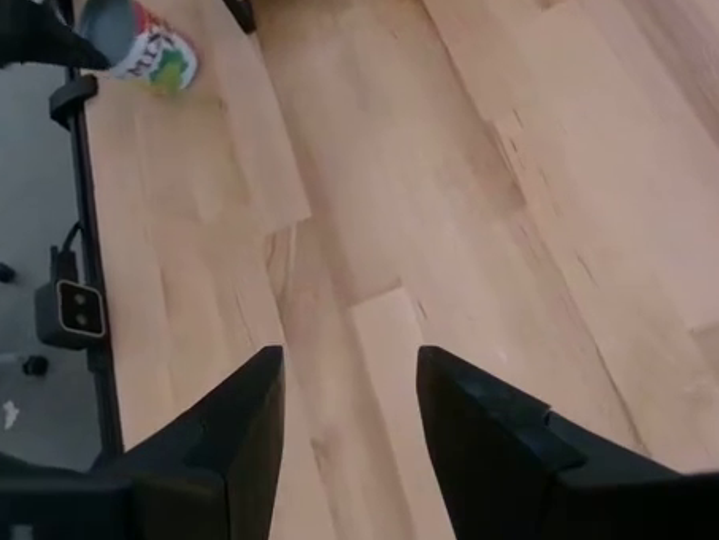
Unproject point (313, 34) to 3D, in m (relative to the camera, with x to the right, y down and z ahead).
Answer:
(-0.041, -0.204, 0.447)

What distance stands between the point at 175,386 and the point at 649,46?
0.408 metres

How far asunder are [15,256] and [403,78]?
5.522ft

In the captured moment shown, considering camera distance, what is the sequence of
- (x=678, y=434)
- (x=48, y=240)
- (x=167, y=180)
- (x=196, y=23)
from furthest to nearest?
(x=48, y=240), (x=196, y=23), (x=167, y=180), (x=678, y=434)

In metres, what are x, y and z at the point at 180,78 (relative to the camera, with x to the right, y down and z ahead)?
(-0.160, -0.171, 0.447)

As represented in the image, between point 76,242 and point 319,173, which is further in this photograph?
point 76,242

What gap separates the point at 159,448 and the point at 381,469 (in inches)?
11.18

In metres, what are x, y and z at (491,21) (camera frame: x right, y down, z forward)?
(0.098, -0.187, 0.401)

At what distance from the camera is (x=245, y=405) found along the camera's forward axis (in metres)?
0.075

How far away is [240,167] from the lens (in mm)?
425

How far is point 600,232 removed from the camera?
0.333 meters

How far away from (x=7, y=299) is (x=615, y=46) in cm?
178.7

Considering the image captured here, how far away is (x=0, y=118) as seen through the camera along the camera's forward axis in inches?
72.99

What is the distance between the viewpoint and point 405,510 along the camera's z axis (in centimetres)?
31.2

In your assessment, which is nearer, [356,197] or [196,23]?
[356,197]

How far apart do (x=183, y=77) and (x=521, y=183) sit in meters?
0.302

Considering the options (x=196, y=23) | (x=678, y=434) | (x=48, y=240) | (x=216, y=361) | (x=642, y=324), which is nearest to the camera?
(x=678, y=434)

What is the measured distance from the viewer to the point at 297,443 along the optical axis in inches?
13.46

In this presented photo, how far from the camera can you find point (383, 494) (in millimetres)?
318

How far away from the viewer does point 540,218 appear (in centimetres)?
34.5

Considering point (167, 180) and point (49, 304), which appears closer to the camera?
point (49, 304)

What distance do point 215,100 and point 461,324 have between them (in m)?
0.296

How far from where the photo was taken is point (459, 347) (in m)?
0.334
